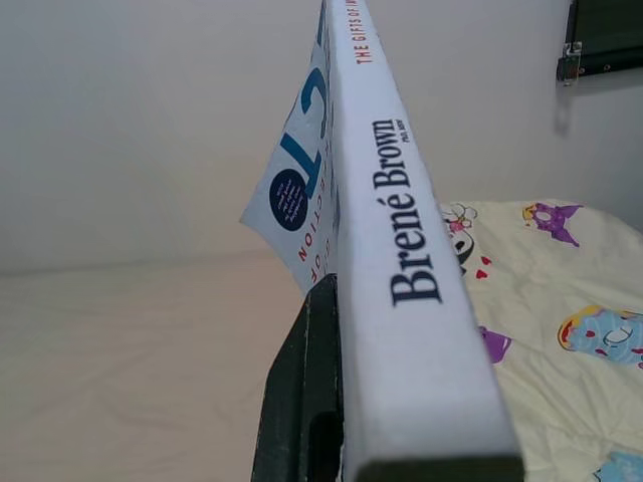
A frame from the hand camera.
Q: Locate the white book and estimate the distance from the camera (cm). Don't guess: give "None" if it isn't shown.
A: (402, 251), 7.0 cm
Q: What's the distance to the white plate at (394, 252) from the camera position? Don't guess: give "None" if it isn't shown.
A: None
